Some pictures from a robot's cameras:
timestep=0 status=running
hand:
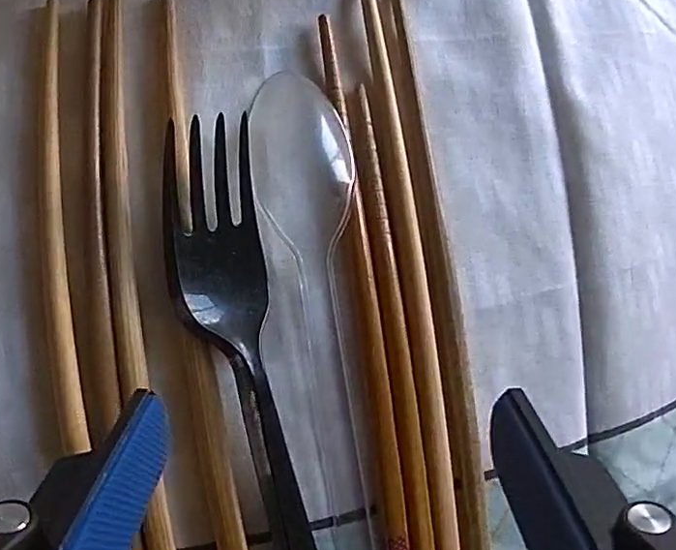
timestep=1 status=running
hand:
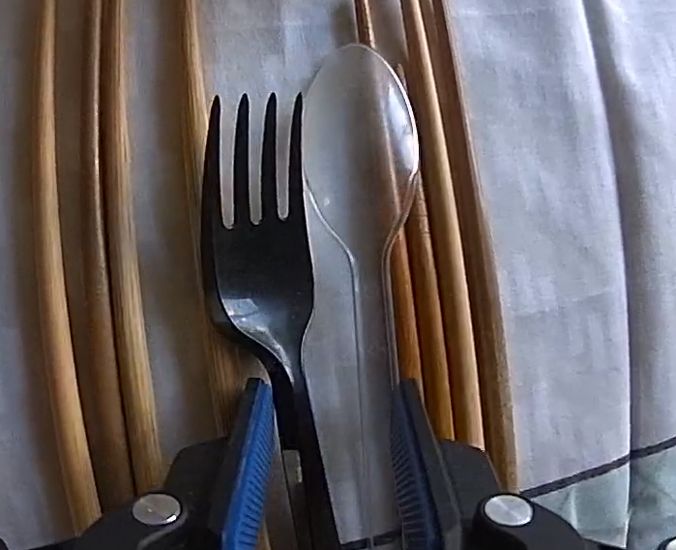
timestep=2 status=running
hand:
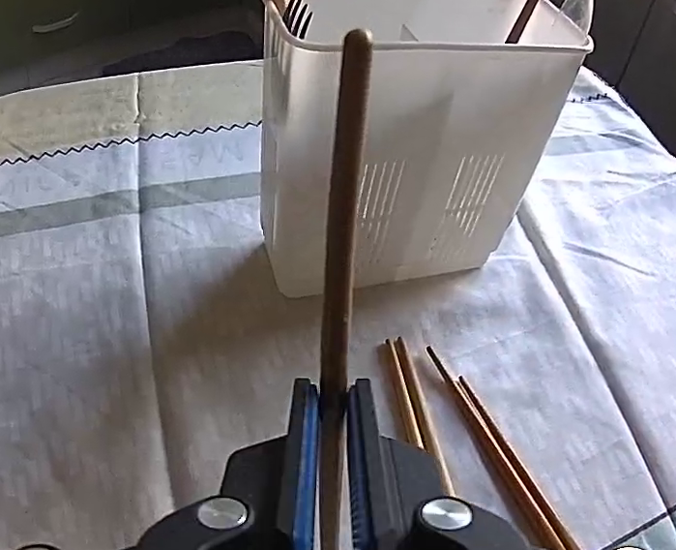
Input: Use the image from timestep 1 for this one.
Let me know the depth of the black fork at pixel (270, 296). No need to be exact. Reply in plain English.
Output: Maybe 5 inches.
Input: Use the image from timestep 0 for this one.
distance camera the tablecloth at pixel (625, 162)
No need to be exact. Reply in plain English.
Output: Roughly 7 inches from the viewpoint.
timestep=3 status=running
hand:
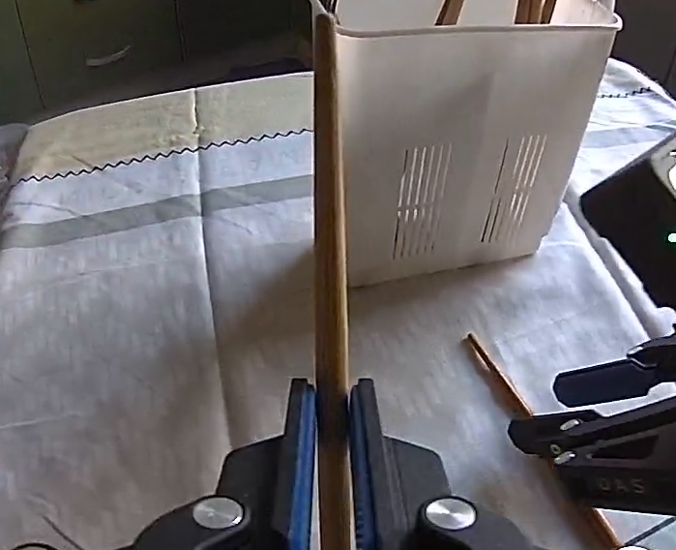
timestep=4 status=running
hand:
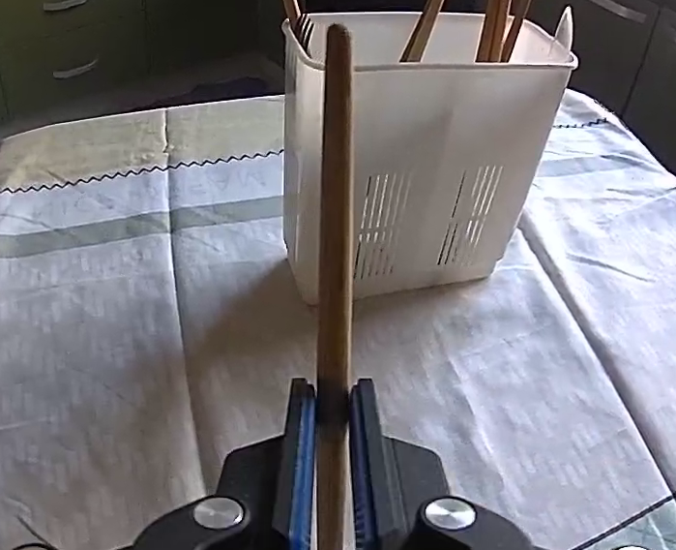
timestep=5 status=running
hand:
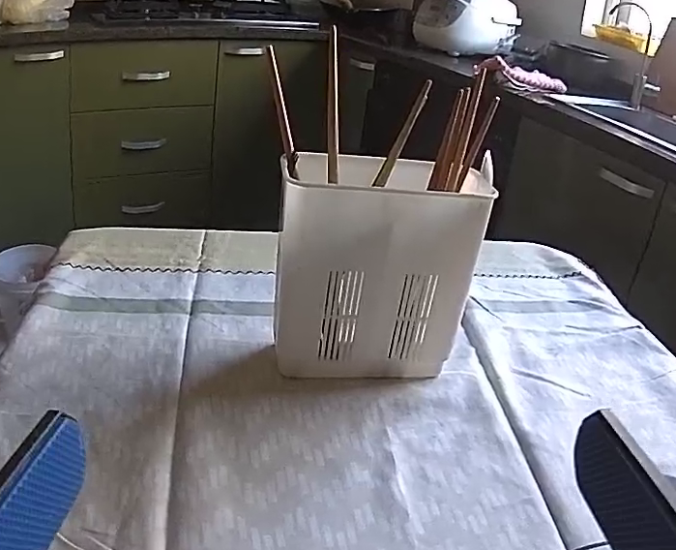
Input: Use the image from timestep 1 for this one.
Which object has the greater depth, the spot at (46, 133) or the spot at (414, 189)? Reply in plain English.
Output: The farther one is the spot at (414, 189).
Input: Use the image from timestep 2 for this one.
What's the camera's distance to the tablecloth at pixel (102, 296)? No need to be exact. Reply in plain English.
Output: Roughly 12 inches from the viewpoint.
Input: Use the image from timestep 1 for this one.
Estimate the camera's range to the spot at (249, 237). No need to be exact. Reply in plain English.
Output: 5 inches.
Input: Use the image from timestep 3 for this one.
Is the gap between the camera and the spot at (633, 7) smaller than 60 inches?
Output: Yes
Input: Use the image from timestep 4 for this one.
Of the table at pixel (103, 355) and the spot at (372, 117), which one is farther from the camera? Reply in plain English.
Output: The table at pixel (103, 355), by depth.
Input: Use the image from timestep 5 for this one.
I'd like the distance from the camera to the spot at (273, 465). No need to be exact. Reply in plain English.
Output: Looks like 14 inches.
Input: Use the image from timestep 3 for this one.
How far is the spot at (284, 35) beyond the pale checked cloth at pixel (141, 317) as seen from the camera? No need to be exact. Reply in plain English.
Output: 63 inches, approximately.
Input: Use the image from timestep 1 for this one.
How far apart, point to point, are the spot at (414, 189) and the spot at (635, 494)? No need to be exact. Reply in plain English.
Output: I'd say 4 inches.
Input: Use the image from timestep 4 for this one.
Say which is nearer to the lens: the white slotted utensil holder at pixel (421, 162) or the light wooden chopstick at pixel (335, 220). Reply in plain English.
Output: The light wooden chopstick sits closer.
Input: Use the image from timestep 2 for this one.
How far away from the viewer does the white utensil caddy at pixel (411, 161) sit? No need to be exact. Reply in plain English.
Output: Approximately 10 inches.
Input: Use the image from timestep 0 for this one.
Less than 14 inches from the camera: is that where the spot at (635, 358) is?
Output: Yes
